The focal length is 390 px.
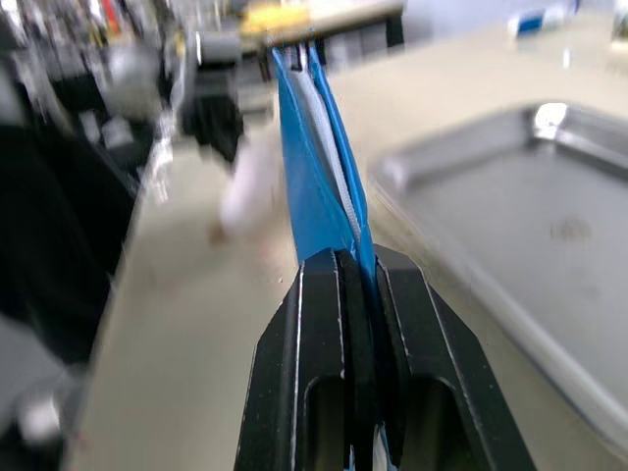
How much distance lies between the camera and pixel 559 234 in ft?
0.830

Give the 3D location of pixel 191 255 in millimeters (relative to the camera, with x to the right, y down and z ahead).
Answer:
(-104, 20, 329)

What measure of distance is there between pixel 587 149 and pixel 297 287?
35.6cm

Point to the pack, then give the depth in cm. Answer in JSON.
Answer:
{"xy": [319, 166], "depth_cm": 11.1}

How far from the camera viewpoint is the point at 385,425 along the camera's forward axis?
0.210 ft

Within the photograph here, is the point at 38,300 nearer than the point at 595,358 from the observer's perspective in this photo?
No

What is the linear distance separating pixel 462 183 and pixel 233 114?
0.208 meters

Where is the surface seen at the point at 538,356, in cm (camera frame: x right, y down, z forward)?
(10.7, 6.0, 18.3)

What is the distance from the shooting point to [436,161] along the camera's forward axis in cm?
34.6

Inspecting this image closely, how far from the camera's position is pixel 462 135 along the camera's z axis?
0.347m

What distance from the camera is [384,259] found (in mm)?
77

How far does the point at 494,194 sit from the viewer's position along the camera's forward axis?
303mm

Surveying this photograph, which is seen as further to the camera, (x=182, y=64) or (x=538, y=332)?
(x=182, y=64)

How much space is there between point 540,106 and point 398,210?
178mm

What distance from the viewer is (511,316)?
20.6 cm

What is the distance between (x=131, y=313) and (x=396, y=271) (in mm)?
265

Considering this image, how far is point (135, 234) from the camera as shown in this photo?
0.384 metres
